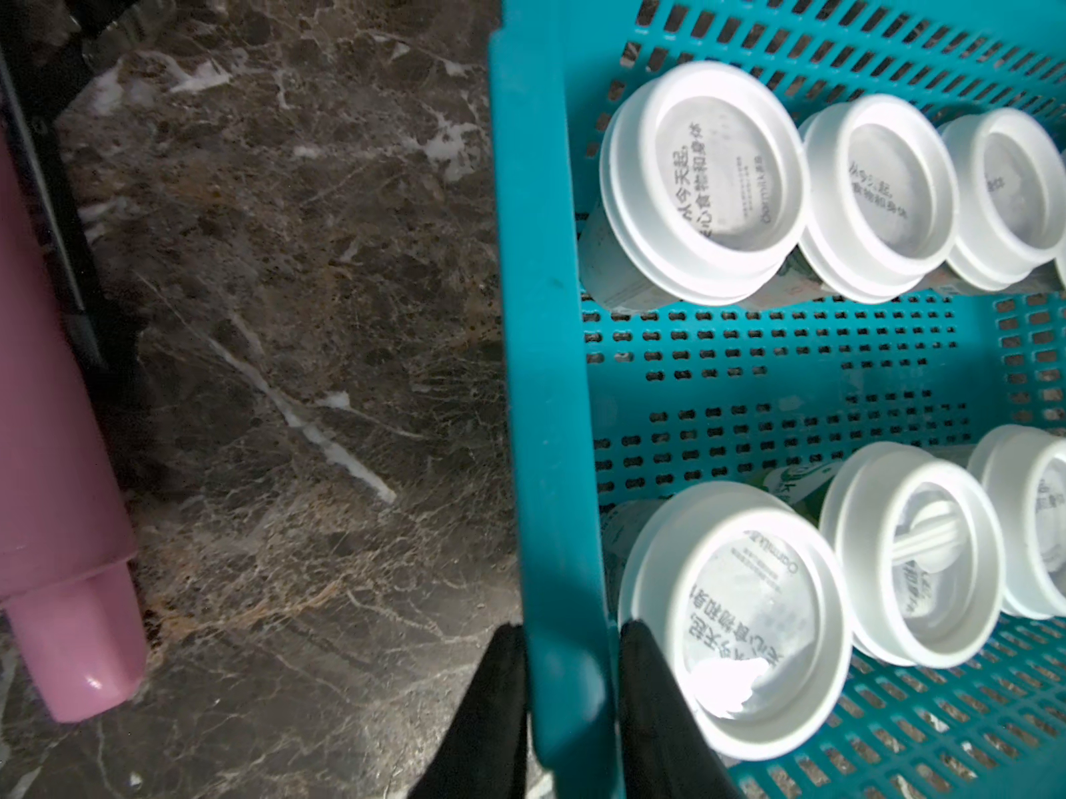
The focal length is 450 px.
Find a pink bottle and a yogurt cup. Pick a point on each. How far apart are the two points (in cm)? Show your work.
Pink bottle: pixel (47, 470), depth ≈ 12.3 cm
Yogurt cup: pixel (695, 223), depth ≈ 13.9 cm
Gap in the image plane ≈ 19.5 cm
Depth gap = 13.9 − 12.3 = 1.6 cm
Distance = √(gap in the image plane² + depth gap²) = √(19.5² + 1.6²) = 19.6 cm
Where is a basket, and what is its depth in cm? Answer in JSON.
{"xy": [682, 395], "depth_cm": 21.2}
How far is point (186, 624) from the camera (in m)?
0.151
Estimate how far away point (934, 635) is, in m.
0.144
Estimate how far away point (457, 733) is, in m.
0.066
